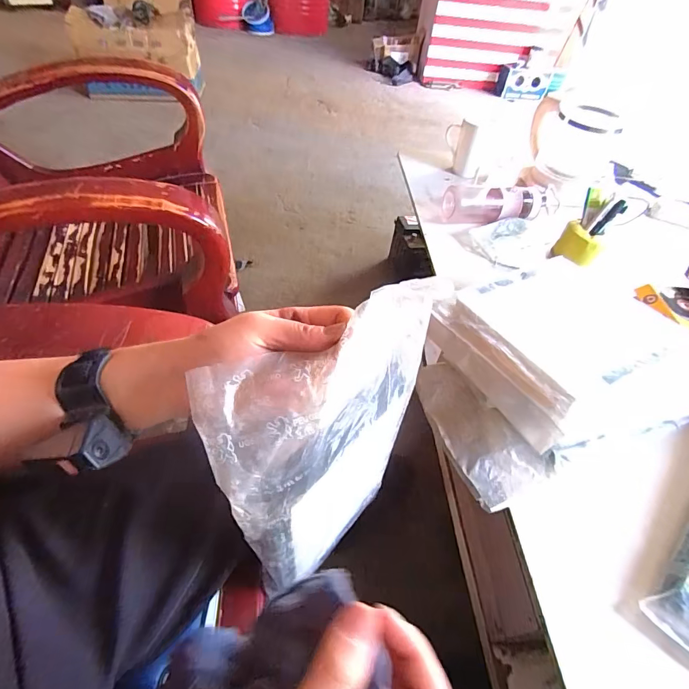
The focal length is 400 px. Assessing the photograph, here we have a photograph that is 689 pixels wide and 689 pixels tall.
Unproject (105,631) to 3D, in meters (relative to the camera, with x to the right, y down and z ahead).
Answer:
(-0.224, 0.270, 0.374)

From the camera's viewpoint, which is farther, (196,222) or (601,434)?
(196,222)

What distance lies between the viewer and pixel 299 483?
10.82 inches

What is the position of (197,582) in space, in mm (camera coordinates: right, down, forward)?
(-155, 250, 419)

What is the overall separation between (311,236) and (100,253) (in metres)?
0.898

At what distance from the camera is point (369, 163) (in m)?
2.104

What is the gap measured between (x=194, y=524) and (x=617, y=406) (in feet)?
1.851

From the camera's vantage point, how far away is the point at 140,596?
0.400m

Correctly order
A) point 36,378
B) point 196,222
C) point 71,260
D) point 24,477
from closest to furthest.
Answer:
point 36,378 → point 24,477 → point 196,222 → point 71,260

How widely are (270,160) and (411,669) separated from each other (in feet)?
7.298

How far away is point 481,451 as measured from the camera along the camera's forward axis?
50.6cm

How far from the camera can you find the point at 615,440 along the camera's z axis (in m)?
0.526

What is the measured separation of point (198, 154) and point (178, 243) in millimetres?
396

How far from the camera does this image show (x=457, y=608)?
77.5 cm

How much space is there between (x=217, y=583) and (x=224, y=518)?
64 millimetres

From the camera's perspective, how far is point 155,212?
2.066 ft

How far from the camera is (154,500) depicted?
17.72 inches

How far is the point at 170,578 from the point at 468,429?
385 millimetres

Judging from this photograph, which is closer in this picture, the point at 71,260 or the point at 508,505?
the point at 508,505

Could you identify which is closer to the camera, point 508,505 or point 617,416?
point 508,505

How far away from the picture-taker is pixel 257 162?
6.707ft

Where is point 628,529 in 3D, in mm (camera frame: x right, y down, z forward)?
(335, 218, 470)

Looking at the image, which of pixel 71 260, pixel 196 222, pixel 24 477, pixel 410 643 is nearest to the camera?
pixel 410 643
